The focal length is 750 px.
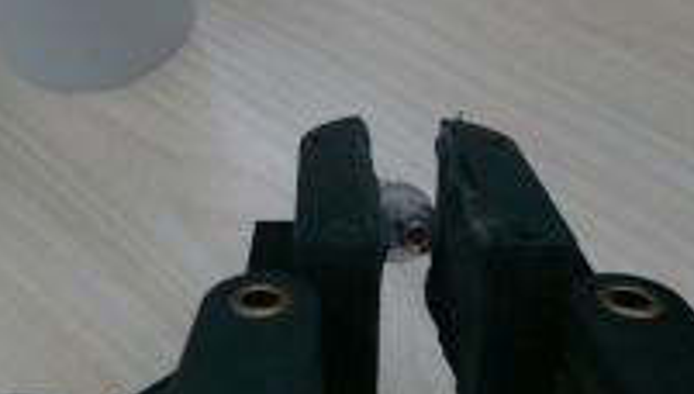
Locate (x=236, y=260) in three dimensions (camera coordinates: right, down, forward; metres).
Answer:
(-0.036, 0.021, 0.249)

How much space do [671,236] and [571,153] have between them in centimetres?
4.4

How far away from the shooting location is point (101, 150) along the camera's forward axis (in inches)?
10.63

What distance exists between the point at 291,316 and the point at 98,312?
185 millimetres

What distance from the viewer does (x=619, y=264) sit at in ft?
0.83

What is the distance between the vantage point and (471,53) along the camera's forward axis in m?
0.30

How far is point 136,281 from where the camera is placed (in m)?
0.24

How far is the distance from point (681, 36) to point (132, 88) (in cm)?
22.6

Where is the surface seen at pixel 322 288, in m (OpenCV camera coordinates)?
(-0.002, 0.009, 0.077)

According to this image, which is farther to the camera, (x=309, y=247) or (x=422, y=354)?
(x=422, y=354)

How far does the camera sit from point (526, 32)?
1.018ft

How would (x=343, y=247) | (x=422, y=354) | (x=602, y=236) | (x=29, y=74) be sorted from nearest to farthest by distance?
(x=343, y=247) < (x=422, y=354) < (x=602, y=236) < (x=29, y=74)

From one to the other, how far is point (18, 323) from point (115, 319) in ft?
0.10

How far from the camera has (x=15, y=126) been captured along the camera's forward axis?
0.899 ft

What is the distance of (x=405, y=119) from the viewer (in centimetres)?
28.3

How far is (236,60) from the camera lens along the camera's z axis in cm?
29.5

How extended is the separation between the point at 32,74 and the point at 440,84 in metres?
0.16

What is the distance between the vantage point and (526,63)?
0.30 meters

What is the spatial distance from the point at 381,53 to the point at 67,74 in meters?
0.12

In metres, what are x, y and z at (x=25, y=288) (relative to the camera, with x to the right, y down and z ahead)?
(-0.102, 0.029, 0.240)

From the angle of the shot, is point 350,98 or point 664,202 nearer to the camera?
point 664,202

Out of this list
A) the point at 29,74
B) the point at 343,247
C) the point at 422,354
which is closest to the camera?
the point at 343,247

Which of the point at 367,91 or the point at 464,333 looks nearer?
the point at 464,333
